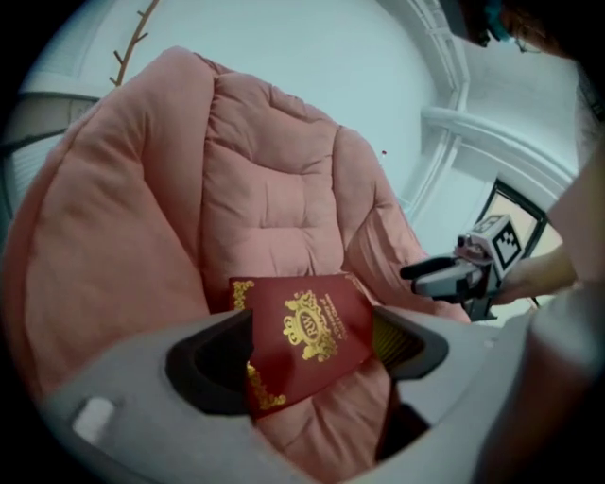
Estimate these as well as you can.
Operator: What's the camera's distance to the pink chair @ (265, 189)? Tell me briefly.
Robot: The distance between the lens and the pink chair @ (265, 189) is 29.7 centimetres.
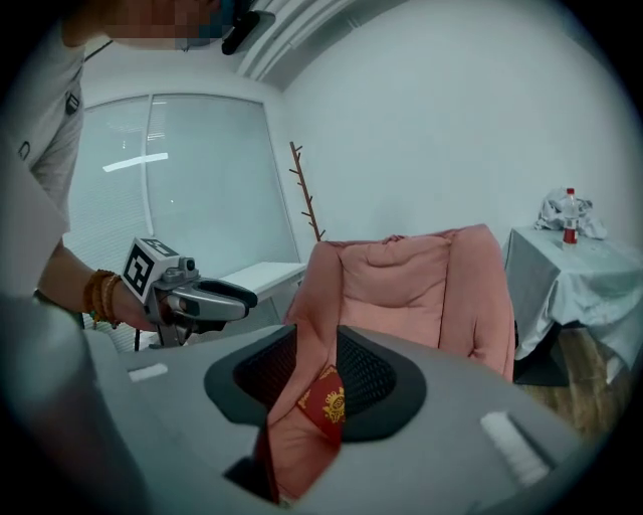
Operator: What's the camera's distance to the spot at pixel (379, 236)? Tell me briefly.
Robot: The distance between the lens and the spot at pixel (379, 236) is 115.6 centimetres.
